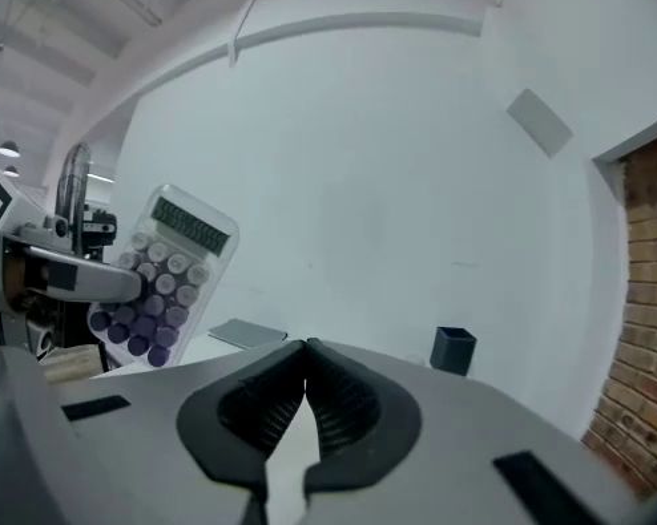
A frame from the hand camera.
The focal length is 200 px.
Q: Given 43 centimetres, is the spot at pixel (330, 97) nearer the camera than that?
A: nope
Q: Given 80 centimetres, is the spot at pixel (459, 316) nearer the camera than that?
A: yep
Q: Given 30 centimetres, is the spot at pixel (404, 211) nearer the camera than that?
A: nope
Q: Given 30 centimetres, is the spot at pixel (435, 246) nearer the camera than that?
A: nope
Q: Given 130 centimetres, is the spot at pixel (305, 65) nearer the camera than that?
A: yep
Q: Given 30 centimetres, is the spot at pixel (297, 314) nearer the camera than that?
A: nope
